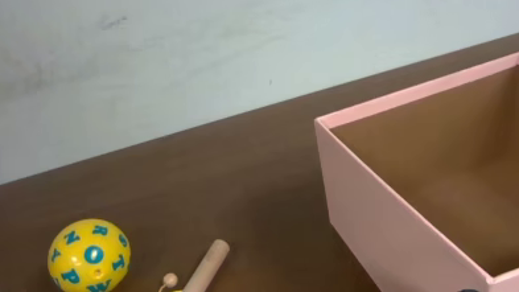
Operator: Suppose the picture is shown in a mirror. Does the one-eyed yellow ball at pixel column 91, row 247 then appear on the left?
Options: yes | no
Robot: no
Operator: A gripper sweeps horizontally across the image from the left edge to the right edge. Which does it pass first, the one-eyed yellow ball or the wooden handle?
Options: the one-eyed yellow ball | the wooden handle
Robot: the one-eyed yellow ball
